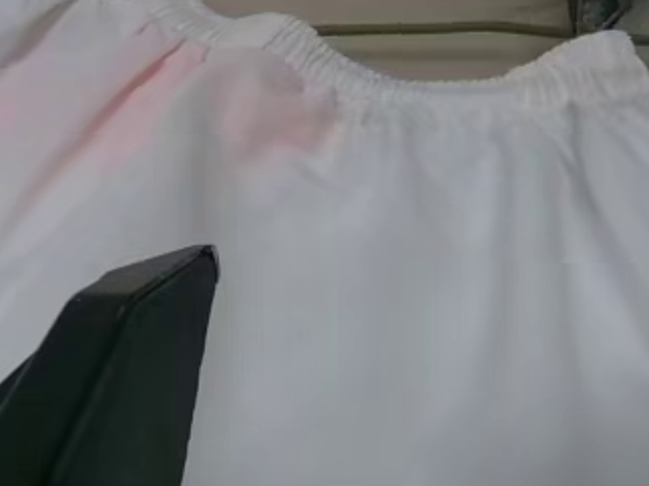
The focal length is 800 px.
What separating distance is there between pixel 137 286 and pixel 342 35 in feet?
0.831

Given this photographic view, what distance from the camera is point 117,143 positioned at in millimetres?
254

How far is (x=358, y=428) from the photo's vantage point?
0.183 m

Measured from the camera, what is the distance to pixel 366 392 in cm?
19.0

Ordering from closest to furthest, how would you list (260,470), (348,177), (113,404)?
(113,404), (260,470), (348,177)

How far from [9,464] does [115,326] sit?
0.053 ft

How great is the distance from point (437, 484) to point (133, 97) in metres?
0.167

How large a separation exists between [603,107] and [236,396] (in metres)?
0.161

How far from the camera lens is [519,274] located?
0.218 m

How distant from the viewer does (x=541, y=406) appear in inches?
7.43

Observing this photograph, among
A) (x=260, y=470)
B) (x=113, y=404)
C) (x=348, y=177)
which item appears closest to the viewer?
(x=113, y=404)

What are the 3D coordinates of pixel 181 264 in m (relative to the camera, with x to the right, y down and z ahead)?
(-0.016, 0.002, 0.093)

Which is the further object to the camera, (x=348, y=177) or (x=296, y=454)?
(x=348, y=177)

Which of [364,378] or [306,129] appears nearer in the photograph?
[364,378]

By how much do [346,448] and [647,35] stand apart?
235mm

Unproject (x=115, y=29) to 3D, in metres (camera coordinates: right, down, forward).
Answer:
(-0.076, -0.079, 0.297)

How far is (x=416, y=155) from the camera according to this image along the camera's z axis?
0.826ft

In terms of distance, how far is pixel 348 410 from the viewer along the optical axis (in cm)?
18.6

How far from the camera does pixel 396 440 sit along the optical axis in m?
0.181

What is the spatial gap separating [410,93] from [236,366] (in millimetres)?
125

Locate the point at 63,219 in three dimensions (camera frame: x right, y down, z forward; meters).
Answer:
(-0.072, -0.007, 0.228)

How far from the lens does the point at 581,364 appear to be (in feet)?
0.647
